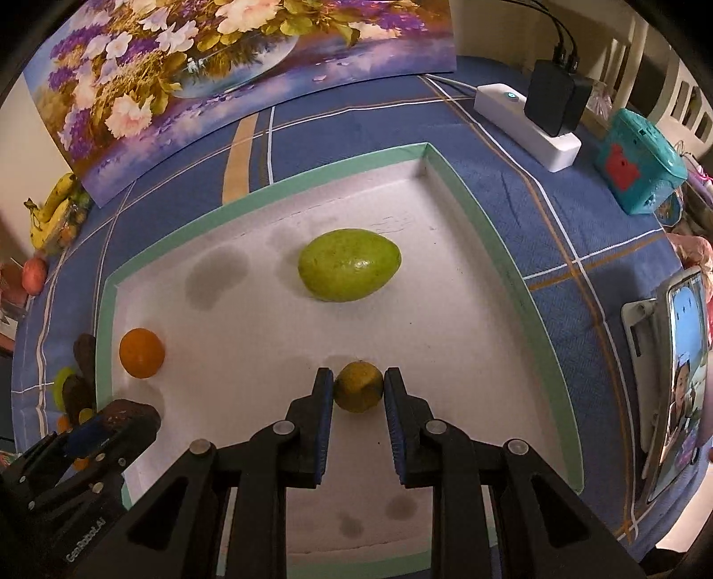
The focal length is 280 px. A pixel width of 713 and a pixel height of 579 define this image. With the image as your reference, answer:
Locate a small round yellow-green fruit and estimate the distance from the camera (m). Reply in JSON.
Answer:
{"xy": [358, 386], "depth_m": 0.121}

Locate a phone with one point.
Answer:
(682, 374)

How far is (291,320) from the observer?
0.16 metres

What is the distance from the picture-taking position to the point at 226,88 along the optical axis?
228 mm

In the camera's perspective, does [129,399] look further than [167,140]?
No

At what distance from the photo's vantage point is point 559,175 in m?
0.17

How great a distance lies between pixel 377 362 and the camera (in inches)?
5.67

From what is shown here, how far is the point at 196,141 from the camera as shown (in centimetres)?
27.2

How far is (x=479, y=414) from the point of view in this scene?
12.6 cm

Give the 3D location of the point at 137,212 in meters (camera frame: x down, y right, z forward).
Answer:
(-0.114, -0.265, 0.239)

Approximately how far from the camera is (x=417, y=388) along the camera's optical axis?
0.14 m

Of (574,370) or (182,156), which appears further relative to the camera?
(182,156)

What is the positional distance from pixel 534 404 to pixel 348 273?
0.405 ft

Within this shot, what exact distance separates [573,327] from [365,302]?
0.14 meters

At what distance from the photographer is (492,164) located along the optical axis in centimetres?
18.0

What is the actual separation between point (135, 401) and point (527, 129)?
407 mm

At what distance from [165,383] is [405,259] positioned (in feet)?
0.62

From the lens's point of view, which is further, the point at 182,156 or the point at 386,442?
the point at 182,156

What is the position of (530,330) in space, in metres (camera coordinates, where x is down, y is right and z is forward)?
(0.012, 0.089, 0.119)
